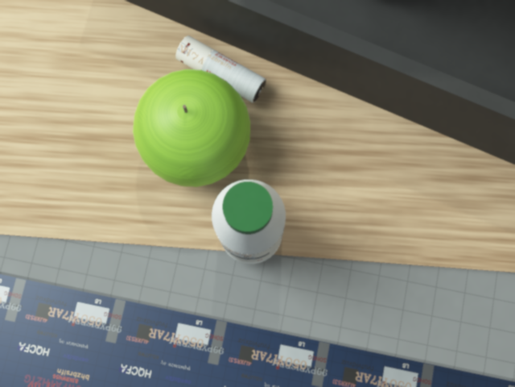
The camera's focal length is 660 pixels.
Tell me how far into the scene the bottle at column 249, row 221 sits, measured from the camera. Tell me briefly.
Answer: The depth is 38.5 centimeters.
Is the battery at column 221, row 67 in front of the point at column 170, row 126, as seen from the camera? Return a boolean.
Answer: False
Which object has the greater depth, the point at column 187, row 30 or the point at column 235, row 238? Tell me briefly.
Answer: The point at column 187, row 30.
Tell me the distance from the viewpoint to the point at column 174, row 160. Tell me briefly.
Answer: 44.0 centimeters from the camera.
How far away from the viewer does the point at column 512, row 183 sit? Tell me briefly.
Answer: Roughly 50.1 centimeters.
